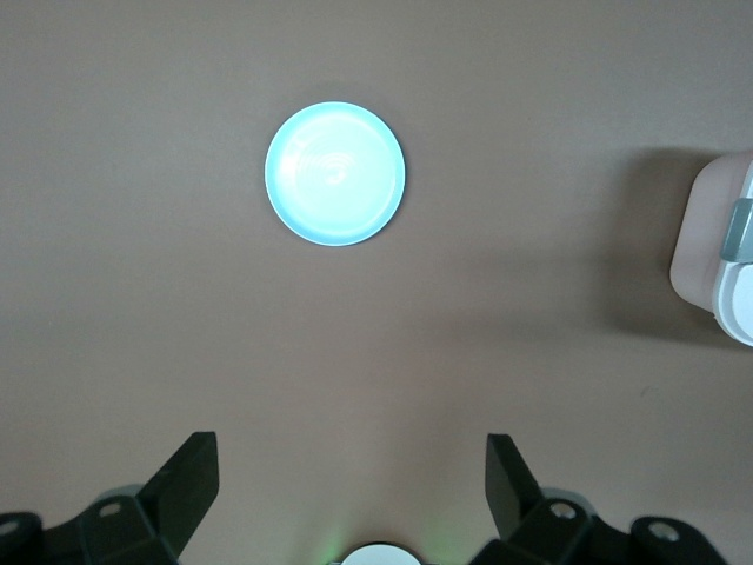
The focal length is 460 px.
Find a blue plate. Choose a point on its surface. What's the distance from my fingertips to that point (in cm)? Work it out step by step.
Where the fingertips would meet: at (351, 460), depth ~ 16.4 cm
Blue plate: at (335, 164), depth ~ 60.6 cm
Ahead = object depth - fingertip depth = 60.6 - 16.4 = 44.2 cm
Right of the fingertips ~ -4.8 cm
Down from the fingertips ~ -22.6 cm
Distance = sqrt(ahead**2 + right**2 + down**2) = sqrt(44.2**2 + (-4.8)**2 + (-22.6)**2) = 49.9 cm
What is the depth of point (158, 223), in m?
0.641
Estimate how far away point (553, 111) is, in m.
0.589
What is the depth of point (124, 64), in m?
0.602
